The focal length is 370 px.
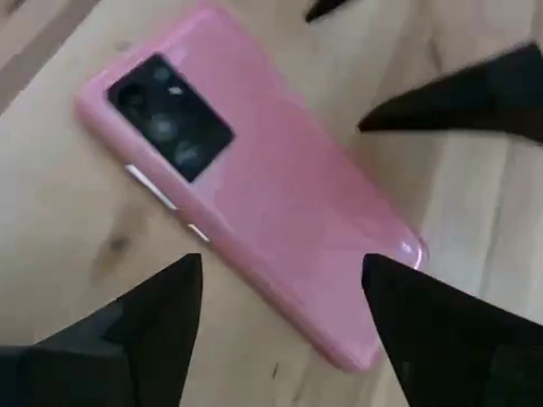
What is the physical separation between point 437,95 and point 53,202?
0.145 metres

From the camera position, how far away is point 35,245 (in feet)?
0.351

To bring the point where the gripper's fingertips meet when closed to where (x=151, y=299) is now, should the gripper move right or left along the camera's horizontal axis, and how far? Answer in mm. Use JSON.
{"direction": "left", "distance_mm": 29}

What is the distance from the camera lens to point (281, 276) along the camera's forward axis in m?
0.141

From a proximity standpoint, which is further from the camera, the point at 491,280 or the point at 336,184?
the point at 491,280

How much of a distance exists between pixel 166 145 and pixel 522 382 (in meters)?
0.114

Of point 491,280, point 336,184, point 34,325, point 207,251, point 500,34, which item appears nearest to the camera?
point 34,325

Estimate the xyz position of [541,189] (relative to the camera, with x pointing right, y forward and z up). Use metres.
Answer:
(0.182, 0.255, 0.010)

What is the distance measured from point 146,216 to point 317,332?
80 millimetres

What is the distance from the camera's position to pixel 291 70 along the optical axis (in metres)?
0.167

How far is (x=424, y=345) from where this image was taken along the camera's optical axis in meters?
0.078

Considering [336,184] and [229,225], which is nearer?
[229,225]

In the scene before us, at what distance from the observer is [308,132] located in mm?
160

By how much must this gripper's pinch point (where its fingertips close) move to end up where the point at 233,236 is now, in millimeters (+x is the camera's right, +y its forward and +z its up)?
(-19, 25, 8)

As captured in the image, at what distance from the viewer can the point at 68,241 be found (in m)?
0.112

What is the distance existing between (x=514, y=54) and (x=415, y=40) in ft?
0.287

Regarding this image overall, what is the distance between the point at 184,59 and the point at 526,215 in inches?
9.07

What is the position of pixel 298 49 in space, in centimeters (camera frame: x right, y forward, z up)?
(1.2, 17.2, 7.2)

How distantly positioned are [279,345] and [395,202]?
0.299 feet

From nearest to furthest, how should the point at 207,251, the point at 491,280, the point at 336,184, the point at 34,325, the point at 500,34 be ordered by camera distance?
the point at 34,325 < the point at 207,251 < the point at 336,184 < the point at 491,280 < the point at 500,34

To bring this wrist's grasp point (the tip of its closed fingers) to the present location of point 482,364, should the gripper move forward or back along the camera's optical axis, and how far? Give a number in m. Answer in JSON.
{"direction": "back", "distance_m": 0.048}

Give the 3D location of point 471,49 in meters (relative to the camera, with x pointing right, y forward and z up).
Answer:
(0.129, 0.244, 0.100)

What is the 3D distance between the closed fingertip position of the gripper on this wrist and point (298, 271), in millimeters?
36

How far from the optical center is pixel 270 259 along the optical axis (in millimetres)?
140

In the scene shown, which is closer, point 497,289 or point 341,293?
point 341,293

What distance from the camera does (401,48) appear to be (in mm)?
209

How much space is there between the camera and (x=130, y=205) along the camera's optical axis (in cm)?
12.3
